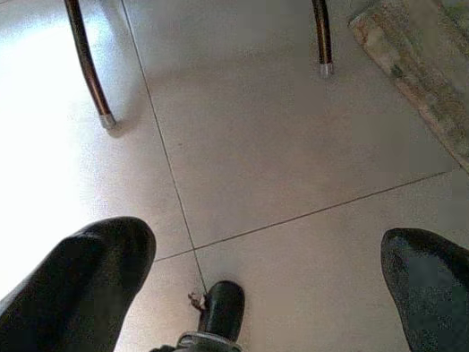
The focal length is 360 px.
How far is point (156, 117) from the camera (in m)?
0.649
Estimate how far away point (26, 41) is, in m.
0.672
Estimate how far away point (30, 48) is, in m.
0.671
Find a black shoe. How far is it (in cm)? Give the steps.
Location: (222, 317)
Endpoints: (205, 305), (243, 314)
Apparent size = √((243 - 205)² + (314 - 305)²) = 39 px
Physical size ≈ 6.6 cm
Distance = focal length · physical size / apparent size = 360 · 6.6 / 39 = 60.9 cm
